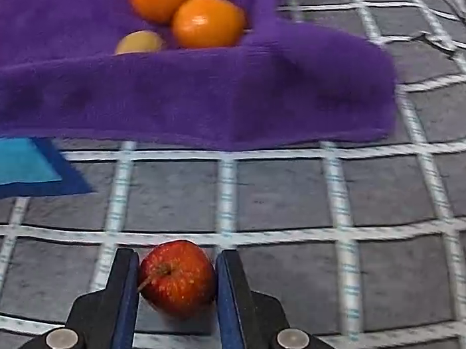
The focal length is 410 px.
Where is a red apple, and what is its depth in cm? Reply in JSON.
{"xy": [177, 279], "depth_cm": 10.8}
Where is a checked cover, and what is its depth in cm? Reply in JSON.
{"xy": [368, 271], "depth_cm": 12.5}
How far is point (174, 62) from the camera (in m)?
0.156
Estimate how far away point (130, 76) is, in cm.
16.2
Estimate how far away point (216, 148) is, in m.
0.171
